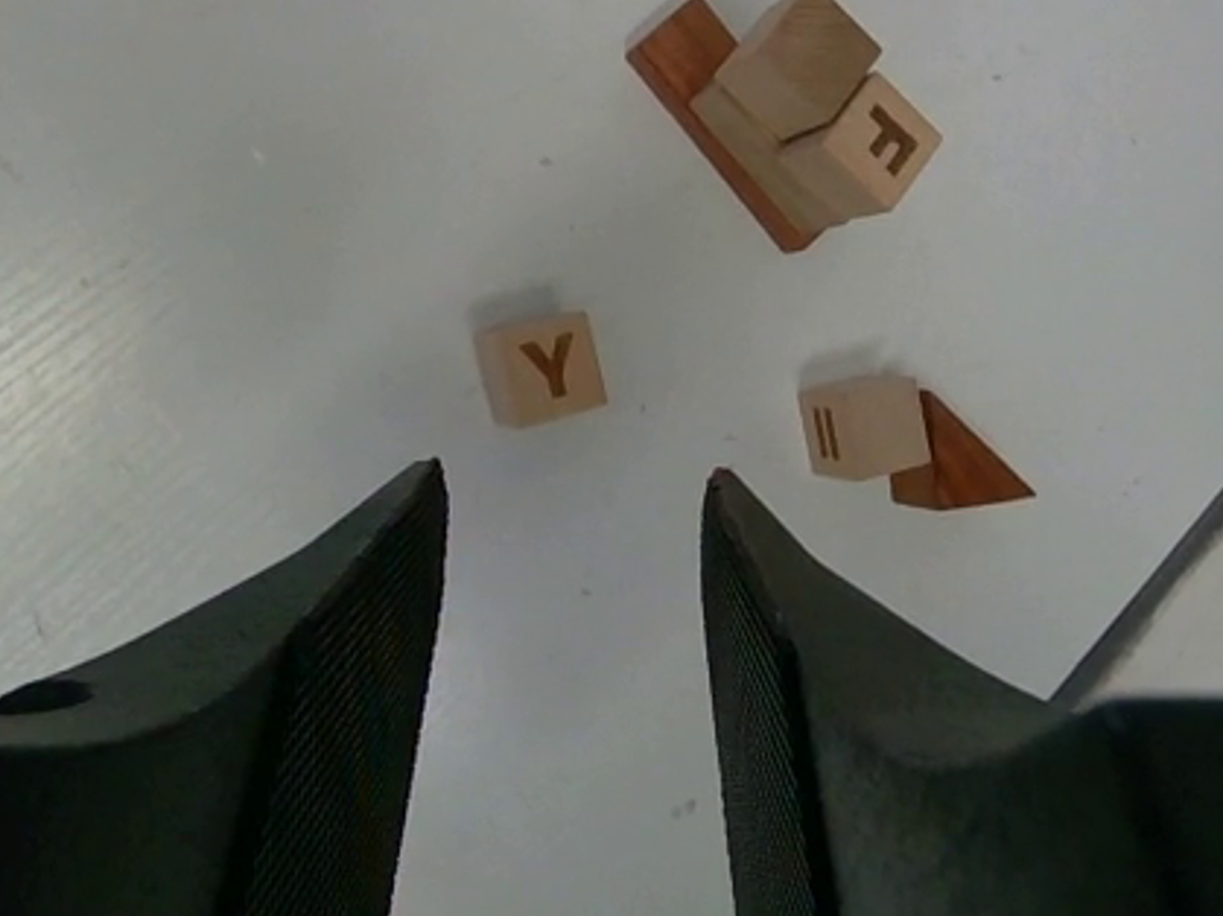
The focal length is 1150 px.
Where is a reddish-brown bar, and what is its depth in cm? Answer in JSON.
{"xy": [699, 115], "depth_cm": 37.8}
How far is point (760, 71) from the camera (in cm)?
32.8
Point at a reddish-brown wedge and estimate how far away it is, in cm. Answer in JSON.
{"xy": [958, 465], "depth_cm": 39.2}
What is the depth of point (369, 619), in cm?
10.5
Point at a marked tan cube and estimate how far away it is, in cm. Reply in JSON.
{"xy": [862, 427], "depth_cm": 38.1}
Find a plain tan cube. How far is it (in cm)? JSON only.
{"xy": [801, 56], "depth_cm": 32.5}
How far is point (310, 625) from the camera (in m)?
0.090
